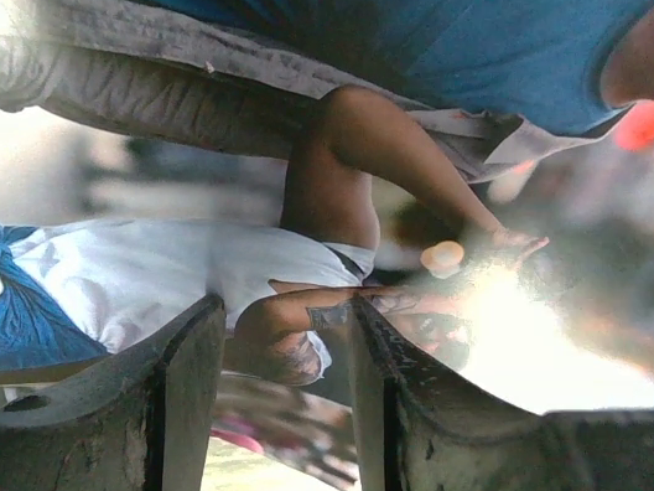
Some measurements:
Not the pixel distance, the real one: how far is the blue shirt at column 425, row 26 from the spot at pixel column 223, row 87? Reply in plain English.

Straight line: 37 mm.

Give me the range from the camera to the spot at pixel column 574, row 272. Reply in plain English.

Close to 154 mm.

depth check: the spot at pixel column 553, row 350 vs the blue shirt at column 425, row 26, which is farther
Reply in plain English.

That's the spot at pixel column 553, row 350.

